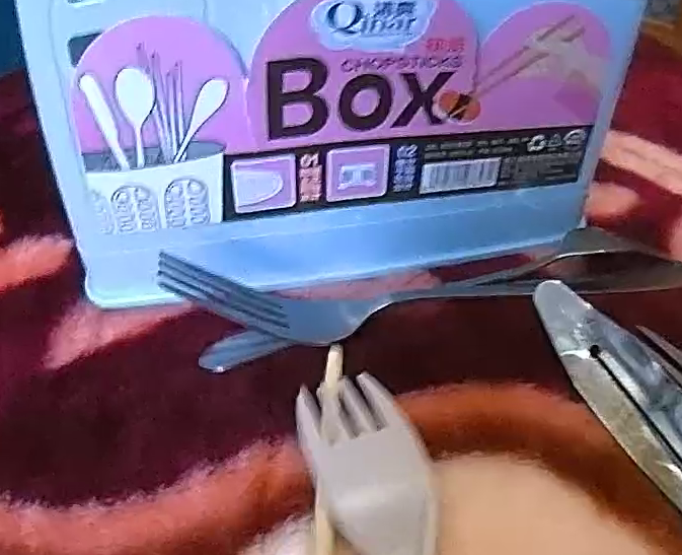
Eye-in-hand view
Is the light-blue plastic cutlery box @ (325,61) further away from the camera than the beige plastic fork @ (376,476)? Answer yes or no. yes
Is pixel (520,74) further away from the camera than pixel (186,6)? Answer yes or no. yes
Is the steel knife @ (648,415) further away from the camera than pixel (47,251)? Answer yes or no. no
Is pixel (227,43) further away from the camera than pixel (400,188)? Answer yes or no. no
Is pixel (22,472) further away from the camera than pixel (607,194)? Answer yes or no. no
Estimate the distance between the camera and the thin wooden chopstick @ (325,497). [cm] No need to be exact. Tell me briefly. Close to 13 cm.
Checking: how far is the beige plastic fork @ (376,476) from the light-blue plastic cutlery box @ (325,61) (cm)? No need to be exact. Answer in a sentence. I'd say 11 cm.
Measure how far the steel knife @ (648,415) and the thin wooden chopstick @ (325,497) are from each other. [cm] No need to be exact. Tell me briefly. Looks like 9 cm.
